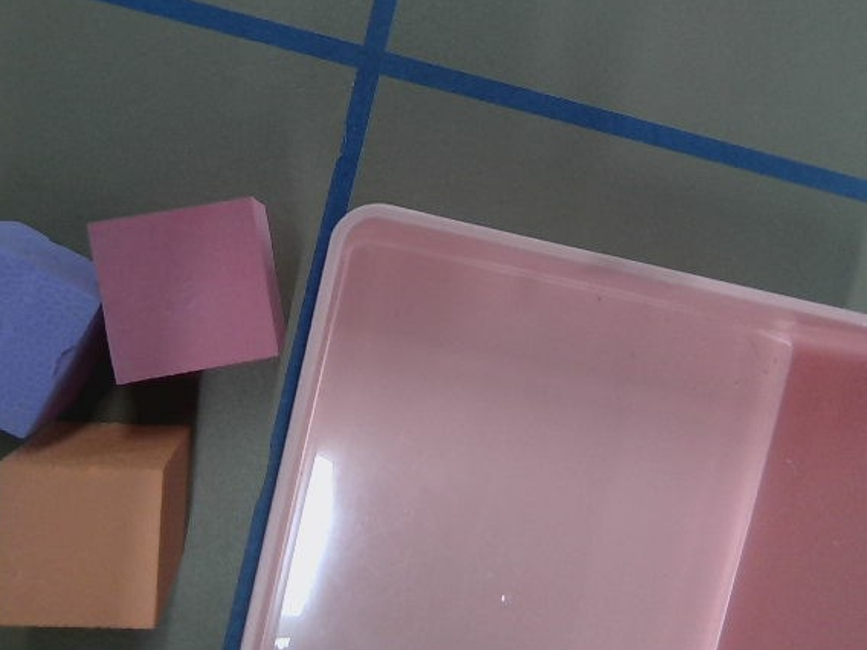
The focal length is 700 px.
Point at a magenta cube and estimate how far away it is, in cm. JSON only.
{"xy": [186, 275], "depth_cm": 24.7}
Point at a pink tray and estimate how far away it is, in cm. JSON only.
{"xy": [559, 450], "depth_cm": 32.9}
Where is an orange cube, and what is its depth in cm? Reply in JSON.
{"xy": [92, 496], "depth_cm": 25.4}
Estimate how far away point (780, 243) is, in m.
0.333
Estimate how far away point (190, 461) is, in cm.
31.4
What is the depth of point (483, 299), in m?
0.320
